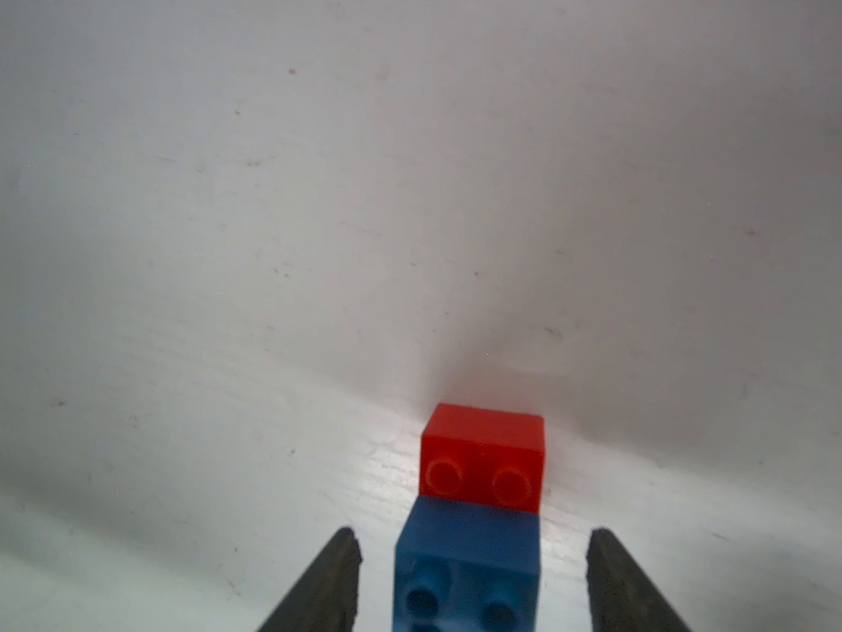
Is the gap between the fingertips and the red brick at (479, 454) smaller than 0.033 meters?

Yes

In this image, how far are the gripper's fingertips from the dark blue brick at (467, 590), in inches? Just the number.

0.3

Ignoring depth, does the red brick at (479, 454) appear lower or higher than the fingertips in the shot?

Higher

